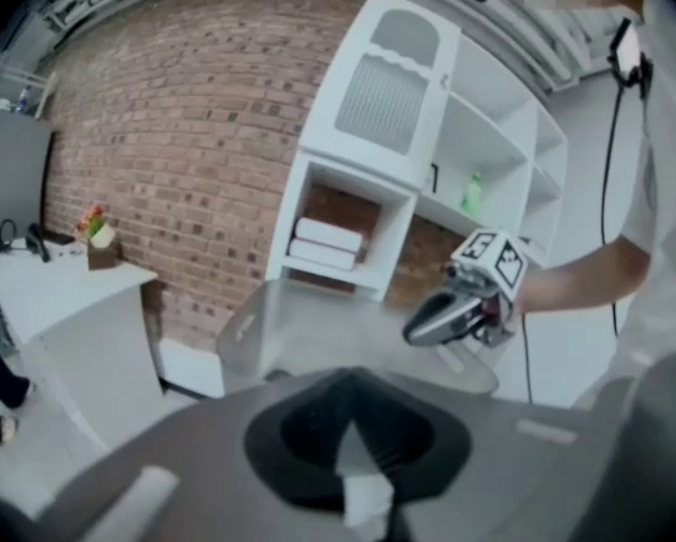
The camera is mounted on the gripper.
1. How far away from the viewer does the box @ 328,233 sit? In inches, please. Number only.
18.4
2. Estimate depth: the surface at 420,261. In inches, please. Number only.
31.3
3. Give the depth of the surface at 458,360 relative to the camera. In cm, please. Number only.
27.8
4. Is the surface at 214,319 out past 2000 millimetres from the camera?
No.
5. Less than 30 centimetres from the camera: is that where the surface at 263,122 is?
No.
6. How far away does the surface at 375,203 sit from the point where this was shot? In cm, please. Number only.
71.6
